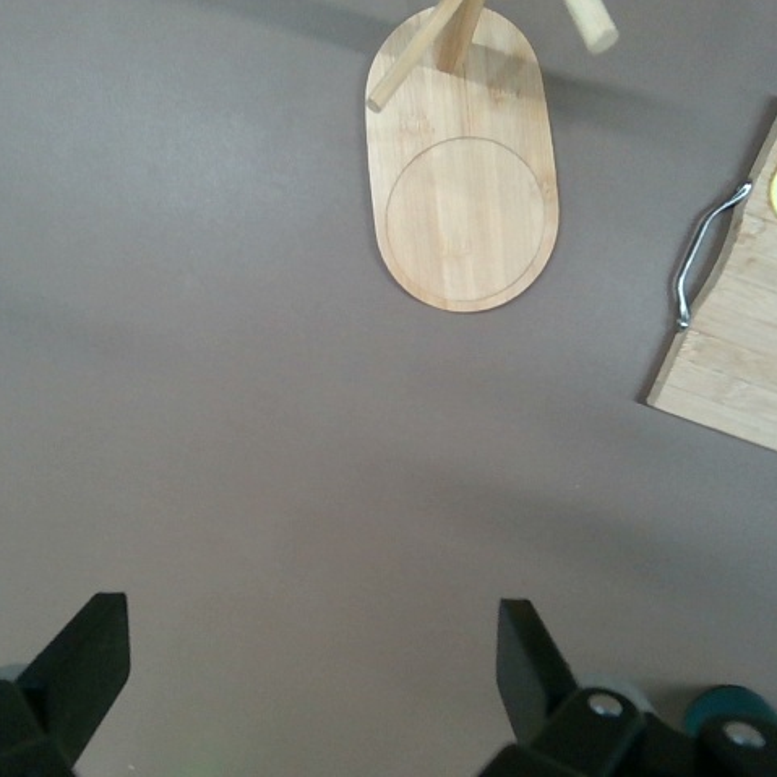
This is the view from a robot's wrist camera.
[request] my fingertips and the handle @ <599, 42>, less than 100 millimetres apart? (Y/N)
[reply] N
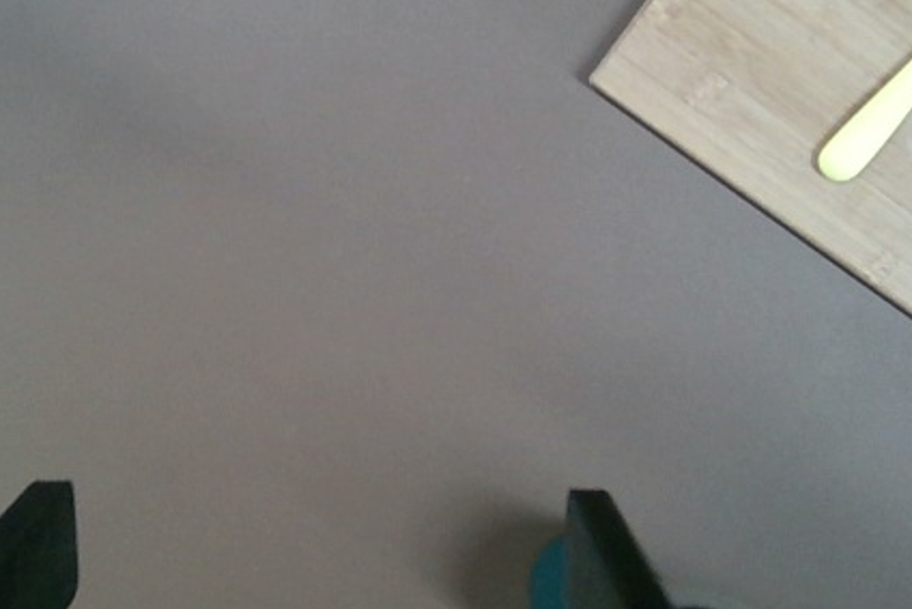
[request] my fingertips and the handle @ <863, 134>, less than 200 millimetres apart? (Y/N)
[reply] N
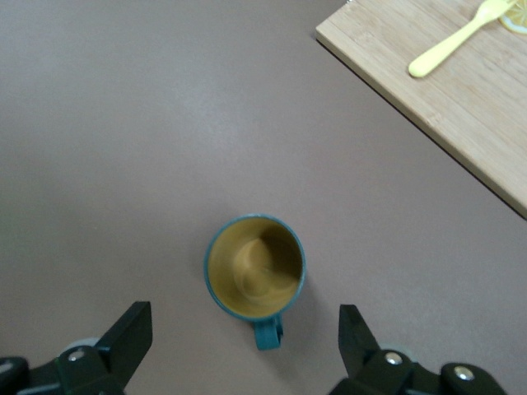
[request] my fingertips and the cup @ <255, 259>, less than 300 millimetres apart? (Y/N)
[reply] Y
